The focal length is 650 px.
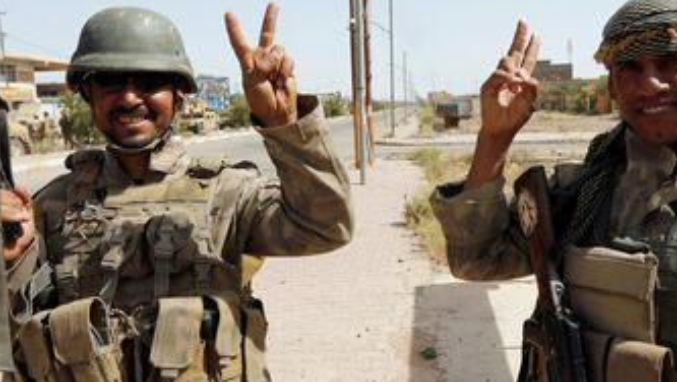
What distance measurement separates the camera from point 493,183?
1533 mm

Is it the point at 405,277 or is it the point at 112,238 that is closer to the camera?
the point at 112,238

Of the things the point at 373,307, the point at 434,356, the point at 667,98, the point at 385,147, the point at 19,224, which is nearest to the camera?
the point at 667,98

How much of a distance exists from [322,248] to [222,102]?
80.1 m

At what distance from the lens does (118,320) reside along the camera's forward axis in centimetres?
168

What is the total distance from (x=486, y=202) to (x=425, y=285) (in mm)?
4230

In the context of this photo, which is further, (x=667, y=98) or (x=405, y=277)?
(x=405, y=277)

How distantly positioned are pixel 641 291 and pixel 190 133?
33726 millimetres

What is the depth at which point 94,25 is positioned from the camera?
1839 millimetres

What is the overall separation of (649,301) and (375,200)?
9655 millimetres

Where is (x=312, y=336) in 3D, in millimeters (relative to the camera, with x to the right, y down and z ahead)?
(-171, 1008, 4611)

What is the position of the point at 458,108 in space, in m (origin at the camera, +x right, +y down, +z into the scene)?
(7.04, -4.82, 37.15)

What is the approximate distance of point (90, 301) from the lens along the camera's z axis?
5.17 ft

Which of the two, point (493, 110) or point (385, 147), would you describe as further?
point (385, 147)

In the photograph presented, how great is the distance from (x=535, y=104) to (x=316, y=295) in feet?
14.2

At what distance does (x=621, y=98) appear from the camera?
4.68ft

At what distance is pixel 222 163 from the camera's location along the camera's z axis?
6.36 feet

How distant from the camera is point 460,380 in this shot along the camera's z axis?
12.0ft

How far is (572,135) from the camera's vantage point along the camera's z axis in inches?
1034

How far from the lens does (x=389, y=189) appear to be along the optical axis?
12.1m

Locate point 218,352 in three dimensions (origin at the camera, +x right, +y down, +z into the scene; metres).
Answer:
(-0.29, 0.40, 1.66)

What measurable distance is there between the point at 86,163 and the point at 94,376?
0.64 m

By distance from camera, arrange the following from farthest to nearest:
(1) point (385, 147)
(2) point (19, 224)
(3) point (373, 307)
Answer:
1. (1) point (385, 147)
2. (3) point (373, 307)
3. (2) point (19, 224)
